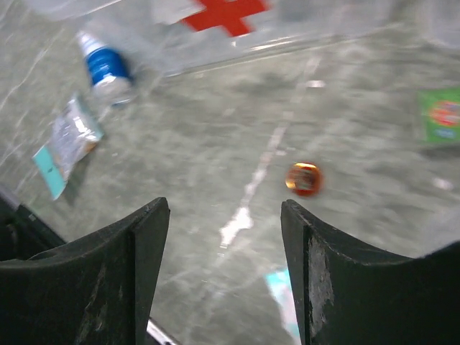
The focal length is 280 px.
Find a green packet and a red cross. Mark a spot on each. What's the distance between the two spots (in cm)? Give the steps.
Green packet: pixel (438, 104), depth ≈ 17.1 cm
Red cross: pixel (227, 14), depth ≈ 18.0 cm
Difference across the image ≈ 14.3 cm
Depth difference = 18.0 - 17.1 = 0.9 cm
Straight-line distance = √(difference across the image² + depth difference²) = √(14.3² + 0.9²) = 14.3 cm
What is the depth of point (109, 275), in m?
0.079
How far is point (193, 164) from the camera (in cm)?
25.8
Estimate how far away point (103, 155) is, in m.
0.300
